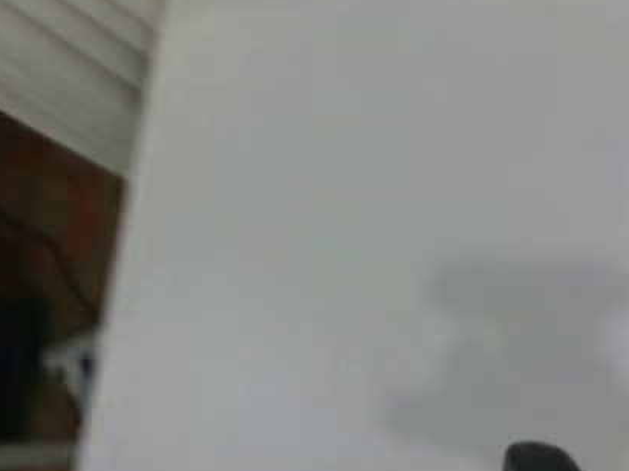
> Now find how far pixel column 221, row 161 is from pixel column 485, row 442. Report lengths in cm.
~25.3 cm
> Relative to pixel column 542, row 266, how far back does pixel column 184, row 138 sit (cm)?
~8.9 cm
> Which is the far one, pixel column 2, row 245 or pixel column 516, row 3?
pixel column 2, row 245
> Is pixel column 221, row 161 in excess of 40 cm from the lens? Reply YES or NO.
YES
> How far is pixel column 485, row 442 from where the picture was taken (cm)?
~54.7 cm
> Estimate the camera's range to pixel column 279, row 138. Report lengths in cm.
~62.2 cm
